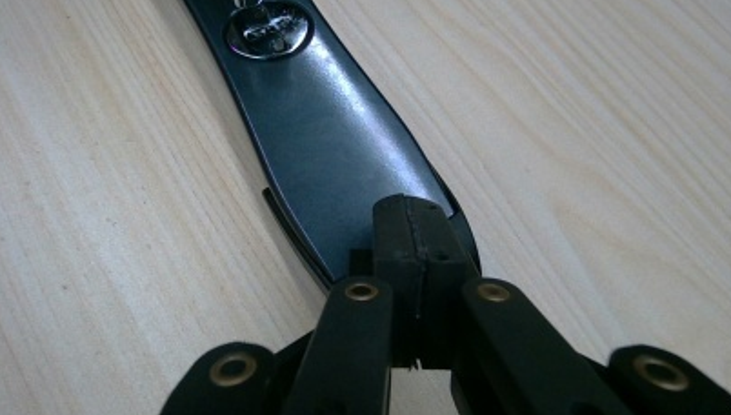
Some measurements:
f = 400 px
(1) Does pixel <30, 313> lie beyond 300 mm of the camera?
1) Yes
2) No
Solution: 2
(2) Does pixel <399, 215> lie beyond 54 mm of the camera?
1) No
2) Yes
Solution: 2
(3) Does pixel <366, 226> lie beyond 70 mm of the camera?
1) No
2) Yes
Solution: 2
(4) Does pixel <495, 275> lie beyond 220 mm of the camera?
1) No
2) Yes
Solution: 1
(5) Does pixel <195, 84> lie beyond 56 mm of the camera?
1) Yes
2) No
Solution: 1
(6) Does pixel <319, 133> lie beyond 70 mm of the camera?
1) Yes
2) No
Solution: 1
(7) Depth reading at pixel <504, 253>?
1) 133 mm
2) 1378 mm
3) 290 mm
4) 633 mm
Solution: 1
